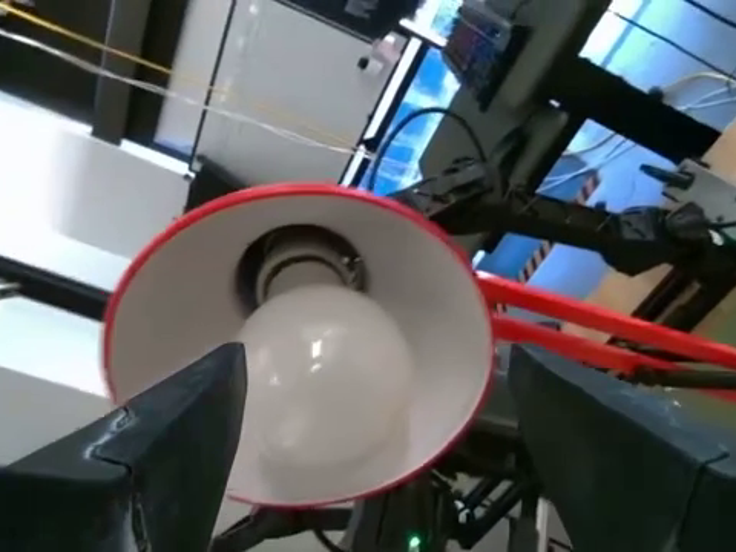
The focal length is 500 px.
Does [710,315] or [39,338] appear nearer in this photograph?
[710,315]

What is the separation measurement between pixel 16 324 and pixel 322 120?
6.756 feet

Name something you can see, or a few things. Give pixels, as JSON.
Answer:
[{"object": "lightbulb", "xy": [322, 373]}]

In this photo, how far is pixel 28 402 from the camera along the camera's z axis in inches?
95.86

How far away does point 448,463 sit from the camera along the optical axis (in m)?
0.35

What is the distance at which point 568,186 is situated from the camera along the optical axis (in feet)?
7.62

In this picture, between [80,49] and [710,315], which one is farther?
[80,49]

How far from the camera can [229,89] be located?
2773mm

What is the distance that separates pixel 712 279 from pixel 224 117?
2.72 m

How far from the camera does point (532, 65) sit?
32.20 inches

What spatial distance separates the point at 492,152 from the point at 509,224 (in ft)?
1.56

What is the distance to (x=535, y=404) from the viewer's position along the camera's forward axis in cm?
9.6

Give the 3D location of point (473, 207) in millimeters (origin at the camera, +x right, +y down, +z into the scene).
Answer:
(103, -67, 498)

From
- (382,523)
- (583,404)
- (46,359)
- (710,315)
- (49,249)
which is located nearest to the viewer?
(583,404)

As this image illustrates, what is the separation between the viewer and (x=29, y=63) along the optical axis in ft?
9.11

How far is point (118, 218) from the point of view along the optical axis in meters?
3.23

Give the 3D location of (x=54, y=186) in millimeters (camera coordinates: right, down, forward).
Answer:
(-2056, -588, 3106)

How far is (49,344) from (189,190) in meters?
1.21
